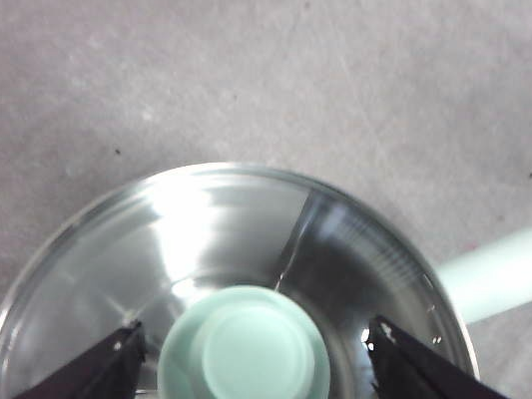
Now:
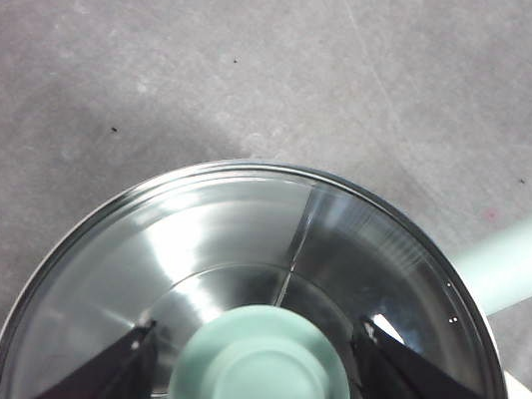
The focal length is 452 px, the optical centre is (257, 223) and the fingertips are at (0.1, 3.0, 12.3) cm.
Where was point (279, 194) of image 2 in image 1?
[277, 198]
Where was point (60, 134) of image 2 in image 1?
[66, 153]
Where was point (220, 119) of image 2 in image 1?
[218, 147]
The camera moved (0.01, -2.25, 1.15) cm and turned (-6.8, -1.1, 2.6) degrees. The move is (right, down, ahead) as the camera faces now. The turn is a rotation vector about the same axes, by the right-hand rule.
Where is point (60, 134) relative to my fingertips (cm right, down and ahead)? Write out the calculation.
Match in image 1: (66, 153)
Lens distortion: small
Without the rotation = (66, 153) rotated by (6.8, 1.1, -2.6) degrees = (67, 106)
Disparity in y = 106 - 134 = -28 px
Pixels from centre = 106 - 223 = -117 px
Depth = (focal length * move down - pixels from centre * move ahead) / disparity = (452 * (-2.25) - (-117) * 1.15) / (-28) = (-1017 - (-134.55)) / (-28) = -882.45 / (-28) = 31.5 cm
Right of the camera ≈ -13.6 cm
Down from the camera ≈ -6.2 cm
Offset = (right, down, depth) - fingertips = (-13.6, -6.2, 31.5) - (0.1, 3.0, 12.3) = (-13.7, -9.2, 19.2) cm
Is that point where the fingertips would close? no
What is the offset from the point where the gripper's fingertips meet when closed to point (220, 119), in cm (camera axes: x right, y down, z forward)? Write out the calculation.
Match in image 1: (218, 147)
Lens distortion: small
Without the rotation = (218, 147) rotated by (6.8, 1.1, -2.6) degrees = (221, 92)
Disparity in y = 92 - 119 = -27 px
Pixels from centre = 92 - 223 = -131 px
Depth = (focal length * move down - pixels from centre * move ahead) / disparity = (452 * (-2.25) - (-131) * 1.15) / (-27) = (-1017 - (-150.65)) / (-27) = -866.35 / (-27) = 32.1 cm
Right of the camera = (x - centre x) * depth / focal length = (220 - 257) * 32.1 / 452 = -2.6 cm
Down from the camera = (y - centre y) * depth / focal length = (119 - 223) * 32.1 / 452 = -7.4 cm
Offset = (right, down, depth) - fingertips = (-2.6, -7.4, 32.1) - (0.1, 3.0, 12.3) = (-2.7, -10.4, 19.8) cm
Is that point where the fingertips would close? no
